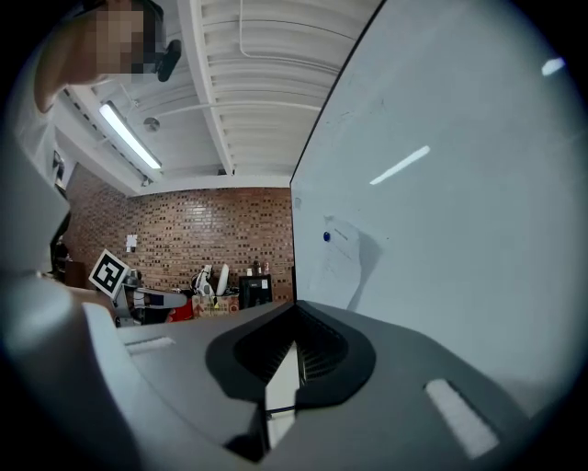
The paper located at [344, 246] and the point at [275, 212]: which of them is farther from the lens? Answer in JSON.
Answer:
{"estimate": "point at [275, 212]"}
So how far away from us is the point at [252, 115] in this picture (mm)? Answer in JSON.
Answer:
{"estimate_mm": 1253}
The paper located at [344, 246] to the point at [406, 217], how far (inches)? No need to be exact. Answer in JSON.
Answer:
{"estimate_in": 7}
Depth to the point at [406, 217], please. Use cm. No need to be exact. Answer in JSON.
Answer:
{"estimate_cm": 17}
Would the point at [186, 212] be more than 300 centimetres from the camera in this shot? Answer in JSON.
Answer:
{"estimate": false}
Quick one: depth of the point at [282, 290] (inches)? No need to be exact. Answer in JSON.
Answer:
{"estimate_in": 78}
